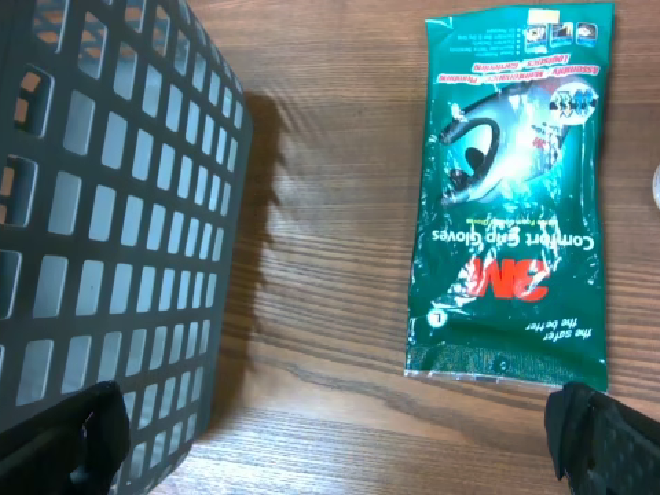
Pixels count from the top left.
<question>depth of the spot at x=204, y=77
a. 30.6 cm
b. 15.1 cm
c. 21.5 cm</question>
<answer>a</answer>
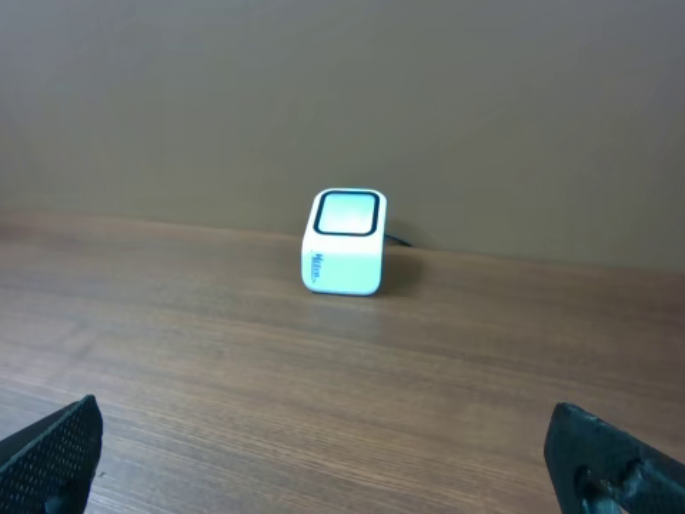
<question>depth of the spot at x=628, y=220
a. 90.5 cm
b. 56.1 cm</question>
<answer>b</answer>
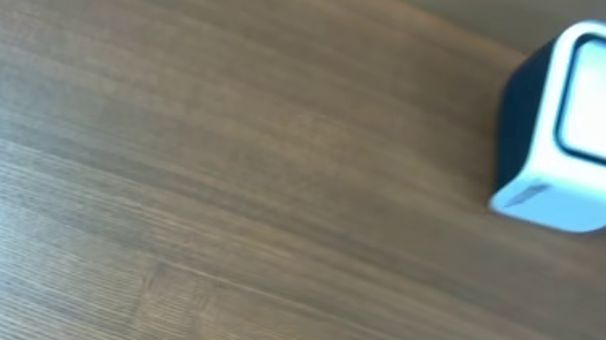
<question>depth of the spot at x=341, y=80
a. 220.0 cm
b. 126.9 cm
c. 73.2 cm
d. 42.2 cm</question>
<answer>d</answer>
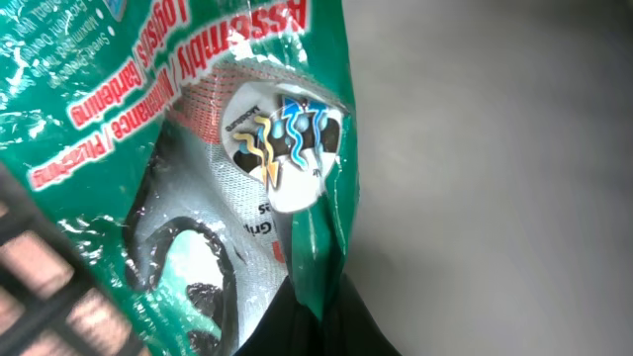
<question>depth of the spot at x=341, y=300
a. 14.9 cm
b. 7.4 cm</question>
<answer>b</answer>
